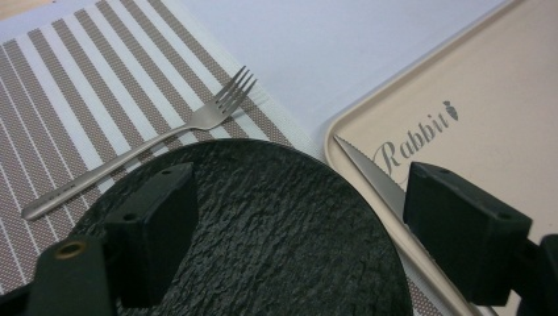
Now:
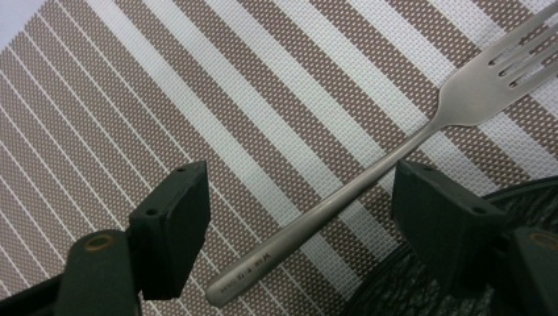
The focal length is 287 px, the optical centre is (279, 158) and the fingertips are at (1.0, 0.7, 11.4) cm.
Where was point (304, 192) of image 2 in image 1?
[107, 150]
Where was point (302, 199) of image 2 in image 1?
[105, 154]
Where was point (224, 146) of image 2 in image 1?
[66, 117]
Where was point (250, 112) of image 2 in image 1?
[87, 101]
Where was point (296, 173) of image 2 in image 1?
[106, 138]
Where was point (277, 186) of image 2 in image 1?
[92, 144]
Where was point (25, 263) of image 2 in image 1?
out of view
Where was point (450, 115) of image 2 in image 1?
[195, 123]
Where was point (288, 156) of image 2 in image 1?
[103, 128]
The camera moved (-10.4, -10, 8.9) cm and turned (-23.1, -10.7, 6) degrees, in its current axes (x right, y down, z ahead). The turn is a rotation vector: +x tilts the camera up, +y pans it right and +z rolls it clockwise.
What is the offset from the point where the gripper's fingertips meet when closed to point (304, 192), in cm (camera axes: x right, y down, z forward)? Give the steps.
Match in image 1: (107, 150)
Lens distortion: small
With the camera's turn undone = (107, 150) rotated by (23.1, 10.7, -6) degrees = (157, 49)
Shift in x = 157 - 304 = -147 px
Pixels from centre = 157 - 279 = -122 px
Depth = (focal length * move right - pixels from centre * move ahead) / shift = (287 * (-10.4) - (-122) * 8.9) / (-147) = (-2984.8 - (-1085.8)) / (-147) = -1899 / (-147) = 12.9 cm
Right of the camera = (x - centre x) * depth / focal length = (304 - 279) * 12.9 / 287 = 1.1 cm
Down from the camera = (y - centre y) * depth / focal length = (192 - 158) * 12.9 / 287 = 1.5 cm
From the fingertips = (right, down, depth) - fingertips = (1.1, 1.5, 12.9) - (1.0, 0.7, 11.4) = (0.1, 0.8, 1.5) cm
Between the fingers? maybe
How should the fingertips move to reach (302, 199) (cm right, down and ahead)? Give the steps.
Match in image 1: (105, 154)
Lens distortion: small
With the camera's turn undone = (105, 154) rotated by (23.1, 10.7, -6) degrees = (157, 53)
Shift in y = 53 - 199 = -146 px
Pixels from centre = 53 - 158 = -105 px
Depth = (focal length * move down - pixels from centre * move ahead) / shift = (287 * (-10) - (-105) * 8.9) / (-146) = (-2870 - (-934.5)) / (-146) = -1935.5 / (-146) = 13.3 cm
Right of the camera = (x - centre x) * depth / focal length = (302 - 279) * 13.3 / 287 = 1.1 cm
Down from the camera = (y - centre y) * depth / focal length = (199 - 158) * 13.3 / 287 = 1.9 cm
From the fingertips = (right, down, depth) - fingertips = (1.1, 1.9, 13.3) - (1.0, 0.7, 11.4) = (0.1, 1.2, 1.9) cm
Between the fingers? no
